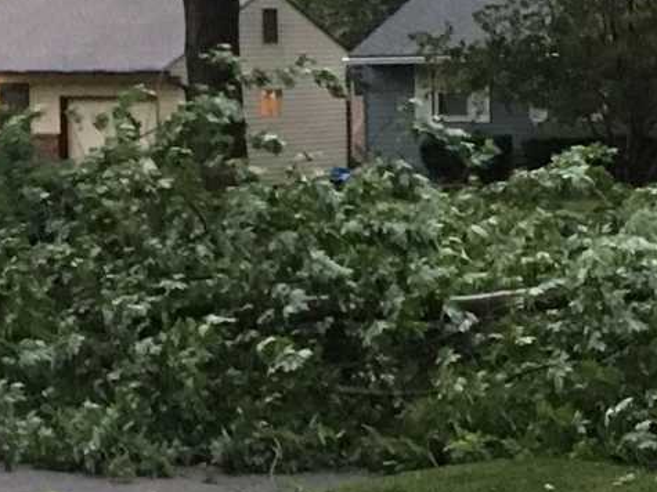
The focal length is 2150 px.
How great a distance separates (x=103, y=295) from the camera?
1186cm

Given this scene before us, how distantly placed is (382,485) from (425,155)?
31308 millimetres

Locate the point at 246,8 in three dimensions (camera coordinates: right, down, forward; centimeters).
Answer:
(-182, -531, 4804)

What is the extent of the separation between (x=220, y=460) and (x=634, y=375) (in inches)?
83.7

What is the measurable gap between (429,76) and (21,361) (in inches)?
1154

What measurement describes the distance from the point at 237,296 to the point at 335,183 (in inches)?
39.9

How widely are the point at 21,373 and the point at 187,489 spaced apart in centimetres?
190

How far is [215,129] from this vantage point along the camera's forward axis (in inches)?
503

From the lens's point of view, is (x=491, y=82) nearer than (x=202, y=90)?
No

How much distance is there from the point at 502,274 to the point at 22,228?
2.90 m

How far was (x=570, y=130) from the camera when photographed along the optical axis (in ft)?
120

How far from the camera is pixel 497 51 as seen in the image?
3029 cm

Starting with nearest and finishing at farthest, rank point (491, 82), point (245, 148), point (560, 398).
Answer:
point (560, 398) < point (245, 148) < point (491, 82)

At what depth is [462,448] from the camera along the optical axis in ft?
35.1

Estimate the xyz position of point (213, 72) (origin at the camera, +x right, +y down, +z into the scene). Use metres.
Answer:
(-1.25, -1.90, 23.47)

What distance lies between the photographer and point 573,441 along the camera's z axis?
10642 millimetres

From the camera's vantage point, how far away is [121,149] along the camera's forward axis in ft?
41.9

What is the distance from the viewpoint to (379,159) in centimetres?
1256

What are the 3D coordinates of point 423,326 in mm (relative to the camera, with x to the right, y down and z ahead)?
(502, 427, 11422)

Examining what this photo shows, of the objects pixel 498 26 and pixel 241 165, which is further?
pixel 498 26

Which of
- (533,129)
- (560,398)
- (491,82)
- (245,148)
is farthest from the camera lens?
(533,129)

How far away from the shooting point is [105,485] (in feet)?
33.8

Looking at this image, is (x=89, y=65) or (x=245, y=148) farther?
(x=89, y=65)
